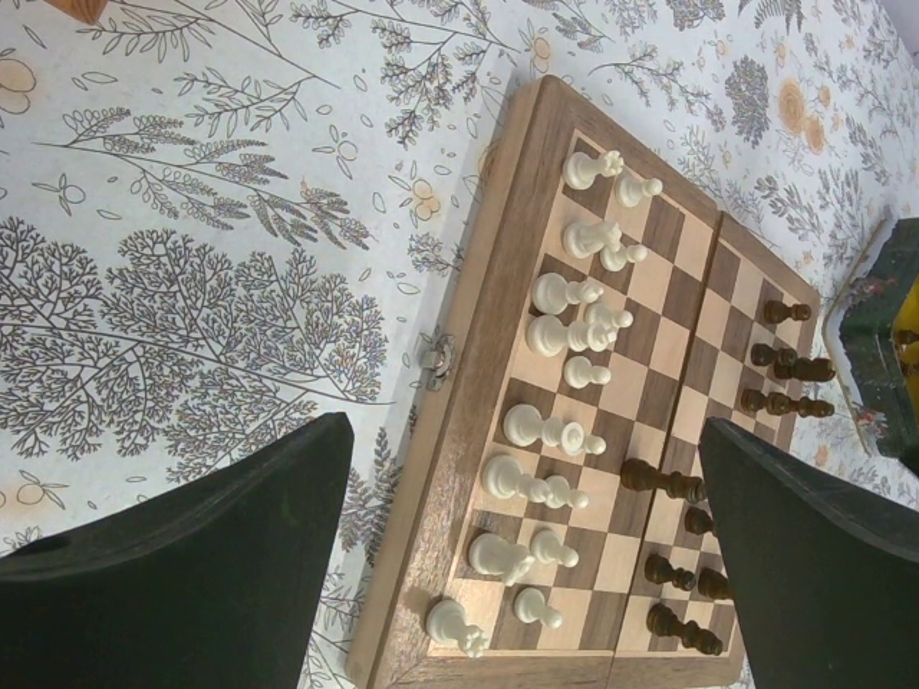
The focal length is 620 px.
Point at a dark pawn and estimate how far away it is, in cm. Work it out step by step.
Position in the image: (662, 623)
Opposite edges: (648, 613), (720, 654)
Apparent size = √((720 − 648)² + (654 − 613)²) = 83 px
Actual size ≈ 4.5 cm
Distance = focal length × actual size ÷ apparent size = 620 × 4.5 ÷ 83 = 33.6 cm
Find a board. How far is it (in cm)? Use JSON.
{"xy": [675, 358], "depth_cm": 35.6}
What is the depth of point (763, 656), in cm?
10.9
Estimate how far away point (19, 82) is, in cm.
18.8
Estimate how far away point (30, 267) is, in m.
0.191
